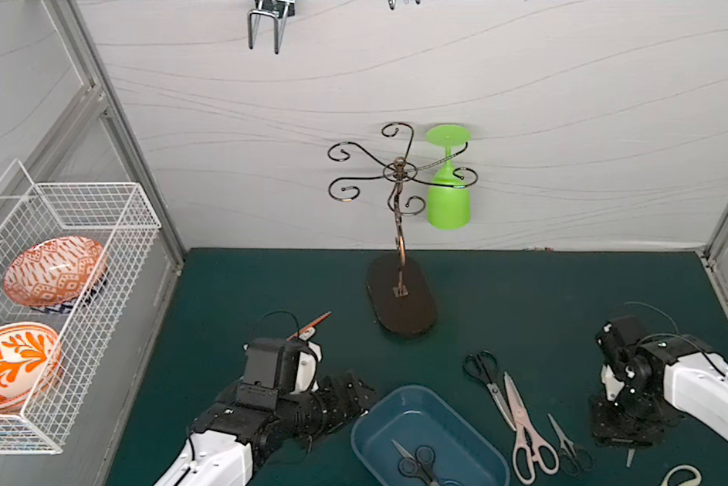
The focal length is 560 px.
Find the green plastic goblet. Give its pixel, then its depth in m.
(447, 196), 1.007 m
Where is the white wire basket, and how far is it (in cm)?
(6, 348), 64.9 cm
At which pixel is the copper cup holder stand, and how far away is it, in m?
(401, 291), 1.147 m
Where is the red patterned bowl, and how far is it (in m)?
(51, 275), 0.739 m
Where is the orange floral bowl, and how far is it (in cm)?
(0, 367), 64.5 cm
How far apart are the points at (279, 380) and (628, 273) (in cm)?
82.2
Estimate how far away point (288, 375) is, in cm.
68.3
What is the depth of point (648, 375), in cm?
66.3
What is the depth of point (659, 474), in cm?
91.2
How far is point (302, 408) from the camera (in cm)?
72.1
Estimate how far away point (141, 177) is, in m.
1.07
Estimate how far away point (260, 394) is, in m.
0.66
